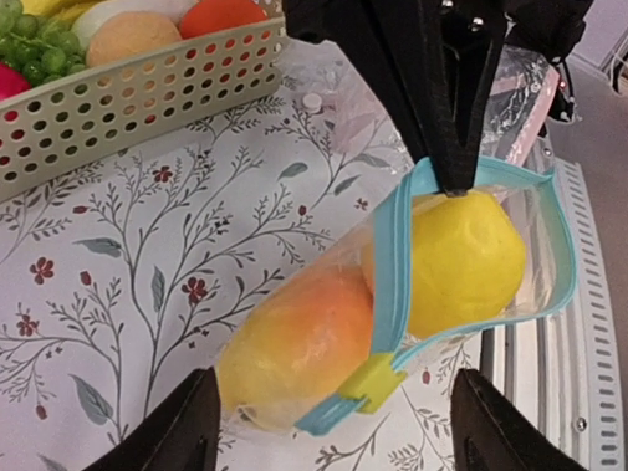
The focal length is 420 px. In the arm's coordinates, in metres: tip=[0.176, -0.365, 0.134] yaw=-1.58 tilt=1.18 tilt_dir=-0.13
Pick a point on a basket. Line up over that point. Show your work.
Basket: at (60, 126)
Going straight down, the gripper lands at: (335, 390)
Error right in the picture ≈ -0.148 m
Error up in the picture ≈ 0.143 m
Picture right, in the arm's axes = (cos(yaw), sin(yaw)) = (cos(-1.58), sin(-1.58)) = (-0.009, -1.000)
Picture up, in the arm's axes = (-sin(yaw), cos(yaw)) = (1.000, -0.009)
Move = error right × picture right + error up × picture up = -0.148 × (-0.009, -1.000) + 0.143 × (1.000, -0.009) = (0.144, 0.147) m
New position = tip + move = (0.176, -0.365) + (0.144, 0.147) = (0.320, -0.218) m
Length of the move = √(0.144² + 0.147²) = 0.206 m
Lined up to begin with (within 0.02 m)? 0.206 ≥ 0.02, so no
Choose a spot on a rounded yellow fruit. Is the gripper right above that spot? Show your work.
Rounded yellow fruit: at (469, 249)
Going straight down, the gripper lands at: (335, 390)
Error right in the picture ≈ 0.058 m
Error up in the picture ≈ 0.060 m
Picture right, in the arm's axes = (cos(yaw), sin(yaw)) = (cos(-1.58), sin(-1.58)) = (-0.009, -1.000)
Picture up, in the arm's axes = (-sin(yaw), cos(yaw)) = (1.000, -0.009)
Move = error right × picture right + error up × picture up = 0.058 × (-0.009, -1.000) + 0.060 × (1.000, -0.009) = (0.059, -0.059) m
New position = tip + move = (0.176, -0.365) + (0.059, -0.059) = (0.235, -0.424) m
Length of the move = √(0.059² + (-0.059)²) = 0.083 m
Lined up (within 0.02 m)? 0.083 ≥ 0.02, so no
